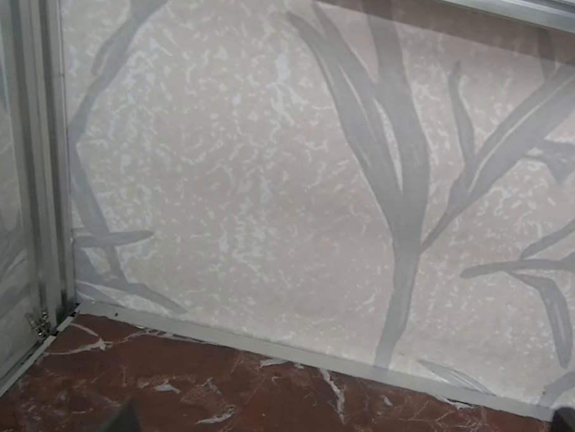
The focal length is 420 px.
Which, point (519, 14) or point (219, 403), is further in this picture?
point (219, 403)

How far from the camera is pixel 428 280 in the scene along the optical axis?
45.9cm

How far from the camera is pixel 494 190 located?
40.3 cm

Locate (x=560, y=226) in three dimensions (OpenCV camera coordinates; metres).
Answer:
(0.283, 0.010, 0.405)

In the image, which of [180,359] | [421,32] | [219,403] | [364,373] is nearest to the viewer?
[421,32]

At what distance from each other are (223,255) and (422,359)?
0.858 feet

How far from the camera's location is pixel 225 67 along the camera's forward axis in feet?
1.32

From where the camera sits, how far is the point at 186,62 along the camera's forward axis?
16.05 inches

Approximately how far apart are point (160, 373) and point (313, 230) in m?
0.20

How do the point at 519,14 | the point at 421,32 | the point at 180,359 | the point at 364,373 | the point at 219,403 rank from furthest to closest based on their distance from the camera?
the point at 364,373 > the point at 180,359 > the point at 219,403 > the point at 421,32 > the point at 519,14

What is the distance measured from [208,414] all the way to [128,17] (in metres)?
0.35

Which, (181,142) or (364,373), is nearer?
(181,142)

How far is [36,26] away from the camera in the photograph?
387mm

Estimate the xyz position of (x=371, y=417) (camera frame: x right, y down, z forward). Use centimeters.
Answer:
(8.8, 19.0, 43.4)

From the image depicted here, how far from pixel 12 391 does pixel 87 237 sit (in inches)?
6.11

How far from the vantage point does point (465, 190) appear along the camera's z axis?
1.343 ft

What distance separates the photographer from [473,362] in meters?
0.49

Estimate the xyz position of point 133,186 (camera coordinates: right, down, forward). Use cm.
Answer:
(-15.9, -3.1, 47.4)

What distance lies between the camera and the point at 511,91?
36.1cm

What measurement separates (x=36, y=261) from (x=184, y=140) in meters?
0.21

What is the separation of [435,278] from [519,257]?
0.09 meters

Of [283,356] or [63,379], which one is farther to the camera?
[283,356]

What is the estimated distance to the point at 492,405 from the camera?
1.551 feet
